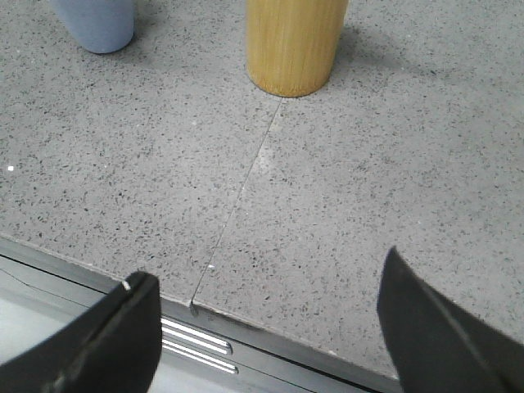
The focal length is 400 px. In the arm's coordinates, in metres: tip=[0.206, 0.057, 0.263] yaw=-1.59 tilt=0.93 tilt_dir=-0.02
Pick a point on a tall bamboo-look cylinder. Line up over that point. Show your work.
Tall bamboo-look cylinder: at (293, 34)
Going straight down, the gripper lands at: (268, 376)
Offset right in the picture ~ 0.024 m
Offset up in the picture ~ 0.224 m
Picture right, in the arm's axes = (cos(yaw), sin(yaw)) = (cos(-1.59), sin(-1.59)) = (-0.019, -1.000)
Picture up, in the arm's axes = (-sin(yaw), cos(yaw)) = (1.000, -0.019)
Move = offset right * picture right + offset up * picture up = 0.024 * (-0.019, -1.000) + 0.224 * (1.000, -0.019) = (0.224, -0.028) m
Goal = tip + move = (0.206, 0.057) + (0.224, -0.028) = (0.430, 0.029) m
Length of the move = sqrt(0.224**2 + (-0.028)**2) = 0.226 m
Lined up before moving (within 0.02 m)? 0.226 >= 0.02, so no
